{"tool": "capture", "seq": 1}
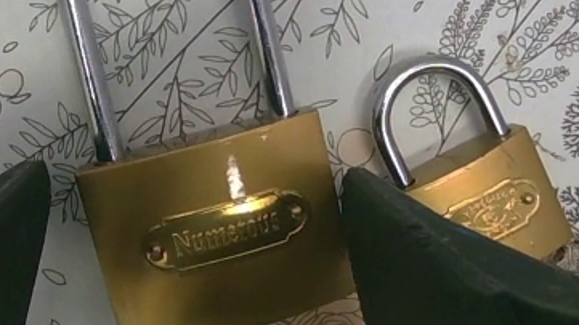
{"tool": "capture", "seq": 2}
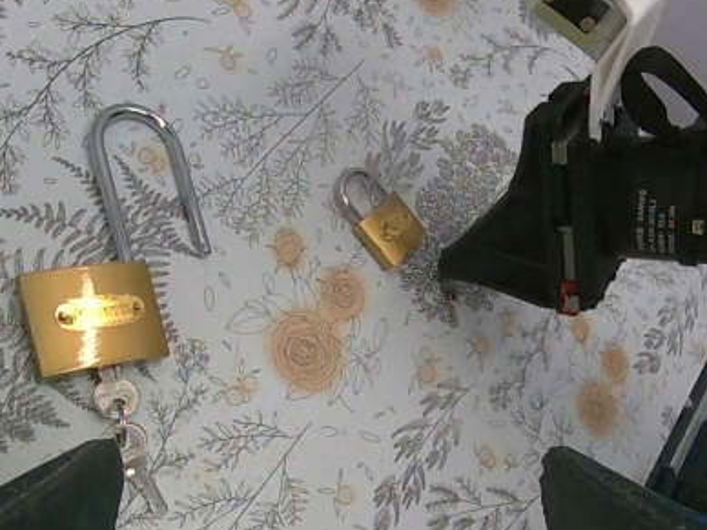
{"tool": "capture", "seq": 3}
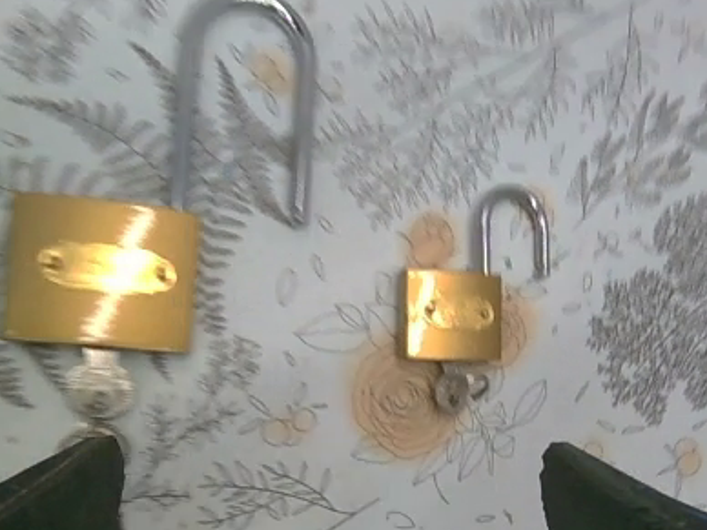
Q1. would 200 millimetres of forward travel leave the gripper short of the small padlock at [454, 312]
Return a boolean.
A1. False

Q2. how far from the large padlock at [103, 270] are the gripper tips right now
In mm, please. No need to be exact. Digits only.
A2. 108

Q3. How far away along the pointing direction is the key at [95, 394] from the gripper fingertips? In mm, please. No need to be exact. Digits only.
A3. 55

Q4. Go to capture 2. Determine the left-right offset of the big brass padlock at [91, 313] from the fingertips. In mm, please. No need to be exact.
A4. left: 103

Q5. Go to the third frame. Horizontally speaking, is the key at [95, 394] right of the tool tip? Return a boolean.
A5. False

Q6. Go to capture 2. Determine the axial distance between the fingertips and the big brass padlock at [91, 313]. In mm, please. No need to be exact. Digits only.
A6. 131

